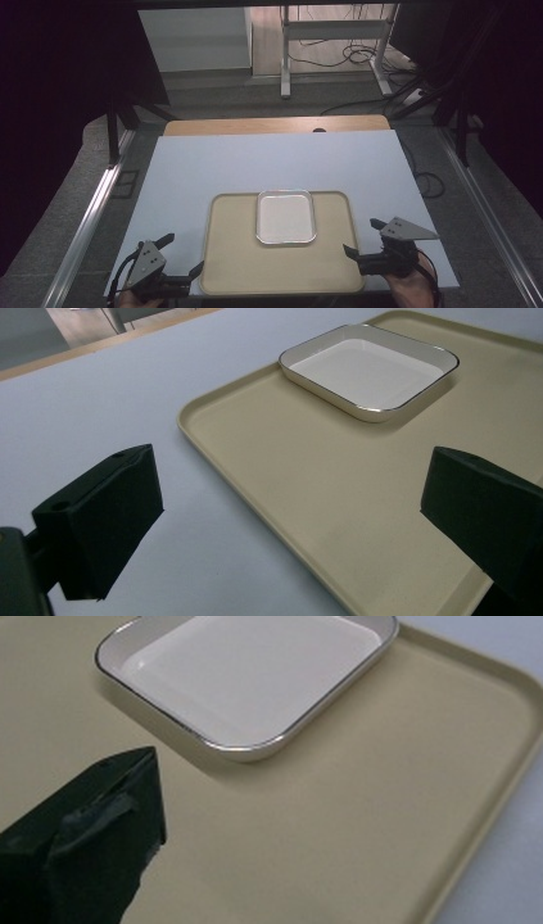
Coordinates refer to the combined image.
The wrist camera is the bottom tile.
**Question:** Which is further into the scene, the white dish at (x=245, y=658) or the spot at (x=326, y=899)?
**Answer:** The white dish at (x=245, y=658).

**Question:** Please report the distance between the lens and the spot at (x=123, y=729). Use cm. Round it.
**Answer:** 26 cm.

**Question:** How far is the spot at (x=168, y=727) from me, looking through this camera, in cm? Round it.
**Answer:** 26 cm.

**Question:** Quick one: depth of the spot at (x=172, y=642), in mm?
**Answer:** 307 mm.

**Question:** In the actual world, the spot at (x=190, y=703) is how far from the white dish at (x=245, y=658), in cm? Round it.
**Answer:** 5 cm.

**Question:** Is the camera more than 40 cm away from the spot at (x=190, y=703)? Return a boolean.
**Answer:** False

